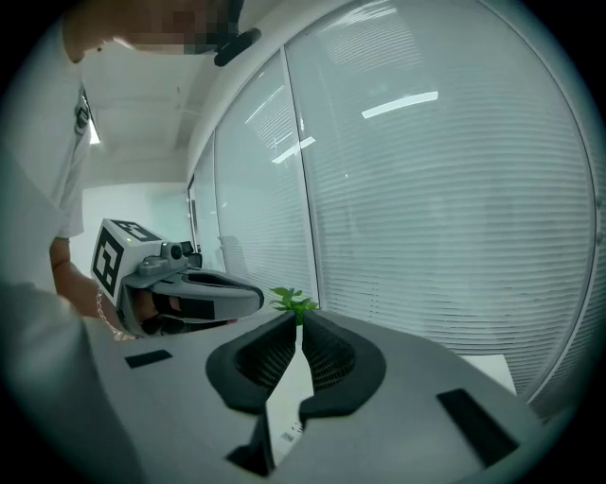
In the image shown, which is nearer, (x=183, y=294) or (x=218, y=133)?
(x=183, y=294)

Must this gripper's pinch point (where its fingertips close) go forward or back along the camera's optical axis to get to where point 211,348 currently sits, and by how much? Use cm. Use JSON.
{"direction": "back", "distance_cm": 5.4}

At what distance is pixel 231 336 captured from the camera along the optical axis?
64 mm

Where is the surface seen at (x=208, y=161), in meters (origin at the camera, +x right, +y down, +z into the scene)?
(-1.123, -0.942, 1.383)

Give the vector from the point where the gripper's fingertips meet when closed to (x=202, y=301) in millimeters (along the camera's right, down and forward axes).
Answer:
(-84, 1, 0)

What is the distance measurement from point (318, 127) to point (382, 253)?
0.547 metres

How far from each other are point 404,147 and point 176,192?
363.7 cm

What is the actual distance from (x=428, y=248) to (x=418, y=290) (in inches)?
5.45

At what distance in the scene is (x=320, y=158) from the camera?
0.516 metres

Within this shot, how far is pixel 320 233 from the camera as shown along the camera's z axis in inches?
22.70

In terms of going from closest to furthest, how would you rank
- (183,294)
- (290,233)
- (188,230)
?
(183,294), (290,233), (188,230)

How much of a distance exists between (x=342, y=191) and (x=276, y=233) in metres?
0.413

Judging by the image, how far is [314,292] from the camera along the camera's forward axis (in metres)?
0.608

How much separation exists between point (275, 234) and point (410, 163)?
0.657 metres

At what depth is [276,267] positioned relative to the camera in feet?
2.592

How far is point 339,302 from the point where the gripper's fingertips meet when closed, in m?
0.523

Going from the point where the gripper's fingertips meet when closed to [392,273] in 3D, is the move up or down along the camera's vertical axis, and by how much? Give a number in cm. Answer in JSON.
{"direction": "down", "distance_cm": 5.5}

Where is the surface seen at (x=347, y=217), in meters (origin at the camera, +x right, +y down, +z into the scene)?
(0.153, -0.081, 0.492)

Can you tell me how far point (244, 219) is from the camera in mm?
942

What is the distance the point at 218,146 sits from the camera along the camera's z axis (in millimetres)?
1177

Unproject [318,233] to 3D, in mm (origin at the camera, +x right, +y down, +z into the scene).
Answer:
(61, -27, 582)

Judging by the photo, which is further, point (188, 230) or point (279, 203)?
point (188, 230)

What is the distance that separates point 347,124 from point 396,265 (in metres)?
0.514

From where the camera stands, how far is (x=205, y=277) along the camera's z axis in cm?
16.1

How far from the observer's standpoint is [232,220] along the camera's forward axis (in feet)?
3.541

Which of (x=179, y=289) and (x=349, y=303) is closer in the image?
(x=179, y=289)

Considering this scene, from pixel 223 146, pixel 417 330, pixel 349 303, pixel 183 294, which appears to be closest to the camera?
pixel 183 294
